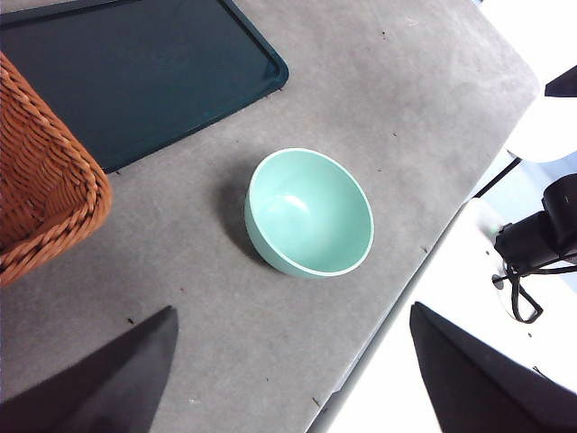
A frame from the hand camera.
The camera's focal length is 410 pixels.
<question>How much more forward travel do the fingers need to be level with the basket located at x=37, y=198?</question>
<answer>166 millimetres.</answer>
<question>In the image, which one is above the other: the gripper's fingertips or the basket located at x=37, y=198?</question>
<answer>The basket located at x=37, y=198.</answer>
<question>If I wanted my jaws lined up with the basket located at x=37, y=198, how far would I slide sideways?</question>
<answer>Left by 180 millimetres.</answer>
